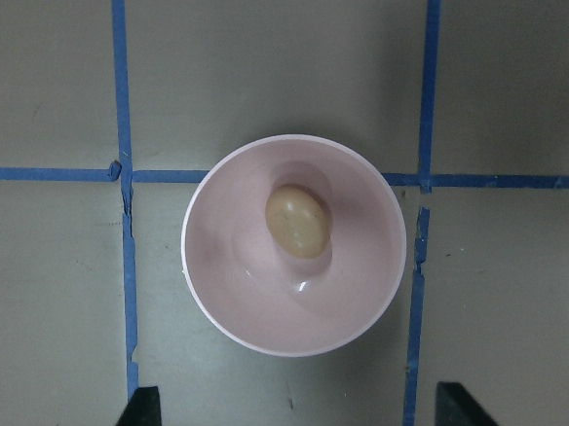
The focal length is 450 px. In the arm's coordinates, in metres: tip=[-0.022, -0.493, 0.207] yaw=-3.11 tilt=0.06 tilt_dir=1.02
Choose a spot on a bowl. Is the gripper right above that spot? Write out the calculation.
Bowl: pixel (282, 303)
Going straight down, the gripper lands at: (283, 267)
Offset right in the image ~ -0.001 m
Offset up in the image ~ -0.027 m
Image right, in the arm's axes = (cos(yaw), sin(yaw)) = (cos(-3.11), sin(-3.11)) = (-1.000, -0.032)
Image up, in the arm's axes = (-sin(yaw), cos(yaw)) = (0.032, -1.000)
Move = offset right * image right + offset up * image up = -0.001 * (-1.000, -0.032) + (-0.027) * (0.032, -1.000) = (0.000, 0.027) m
Goal = tip + move = (-0.022, -0.493) + (0.000, 0.027) = (-0.022, -0.466) m
Length of the move = sqrt(0.000**2 + 0.027**2) = 0.027 m
Lined up (within 0.02 m)? 0.027 >= 0.02, so no
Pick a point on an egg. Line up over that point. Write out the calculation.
Egg: pixel (297, 219)
Going straight down, the gripper lands at: (283, 267)
Offset right in the image ~ 0.009 m
Offset up in the image ~ 0.044 m
Image right, in the arm's axes = (cos(yaw), sin(yaw)) = (cos(-3.11), sin(-3.11)) = (-1.000, -0.032)
Image up, in the arm's axes = (-sin(yaw), cos(yaw)) = (0.032, -1.000)
Move = offset right * image right + offset up * image up = 0.009 * (-1.000, -0.032) + 0.044 * (0.032, -1.000) = (-0.008, -0.044) m
Goal = tip + move = (-0.022, -0.493) + (-0.008, -0.044) = (-0.030, -0.537) m
Length of the move = sqrt((-0.008)**2 + (-0.044)**2) = 0.045 m
Lined up already (within 0.02 m)? 0.045 >= 0.02, so no
